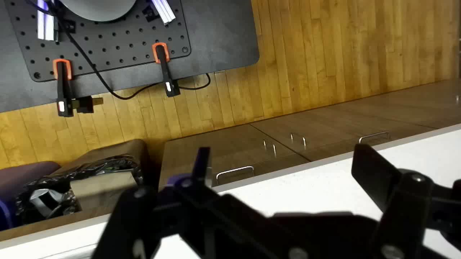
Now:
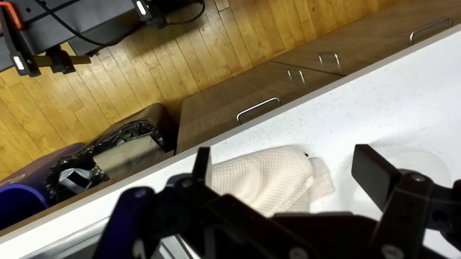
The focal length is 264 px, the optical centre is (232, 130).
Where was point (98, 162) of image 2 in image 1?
[74, 187]
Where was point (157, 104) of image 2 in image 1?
[139, 140]
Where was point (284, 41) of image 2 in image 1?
[265, 109]
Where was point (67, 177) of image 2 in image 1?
[39, 197]
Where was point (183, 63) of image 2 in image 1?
[173, 109]
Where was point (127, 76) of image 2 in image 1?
[118, 109]
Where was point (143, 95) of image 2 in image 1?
[128, 129]
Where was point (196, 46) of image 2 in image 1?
[188, 97]
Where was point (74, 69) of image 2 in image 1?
[92, 111]
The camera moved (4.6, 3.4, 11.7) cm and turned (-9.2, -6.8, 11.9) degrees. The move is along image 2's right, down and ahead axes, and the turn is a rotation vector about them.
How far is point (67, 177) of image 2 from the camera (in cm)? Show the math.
In image 1: (39, 197)
Lens distortion: small
Corrected for the turn = (39, 197) rotated by (9.2, 6.8, -11.9) degrees = (100, 181)
Disparity in x = 100 - 67 = 33 px
Pixels from centre = 100 - 232 = -132 px
Depth = (focal length × move right - pixels from centre × move ahead) / disparity = (264 × 4.6 - (-132) × 11.7) / 33 = (1214.4 - (-1544.4)) / 33 = 2758.8 / 33 = 83.6 cm
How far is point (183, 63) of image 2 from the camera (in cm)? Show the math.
In image 1: (173, 109)
Lens distortion: small
Corrected for the turn = (173, 109) rotated by (9.2, 6.8, -11.9) degrees = (197, 76)
Disparity in x = 197 - 183 = 14 px
Pixels from centre = 197 - 232 = -35 px
Depth = (focal length × move right - pixels from centre × move ahead) / disparity = (264 × 4.6 - (-35) × 11.7) / 14 = (1214.4 - (-409.5)) / 14 = 1623.9 / 14 = 116.0 cm
